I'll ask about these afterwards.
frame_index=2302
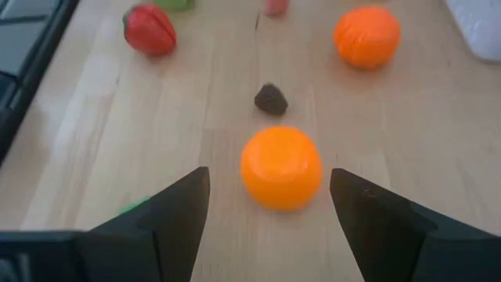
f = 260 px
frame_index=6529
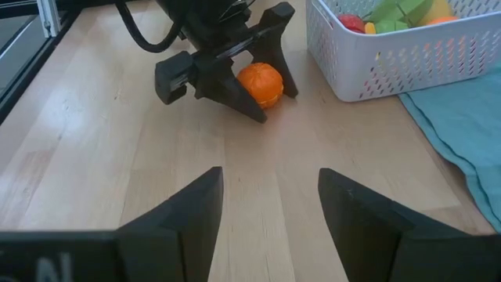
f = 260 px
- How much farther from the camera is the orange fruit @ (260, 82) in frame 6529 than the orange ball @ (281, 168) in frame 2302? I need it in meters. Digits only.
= 0.119
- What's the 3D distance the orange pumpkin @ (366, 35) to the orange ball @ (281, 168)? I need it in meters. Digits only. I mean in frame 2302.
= 0.131
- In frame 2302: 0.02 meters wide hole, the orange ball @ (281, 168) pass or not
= no
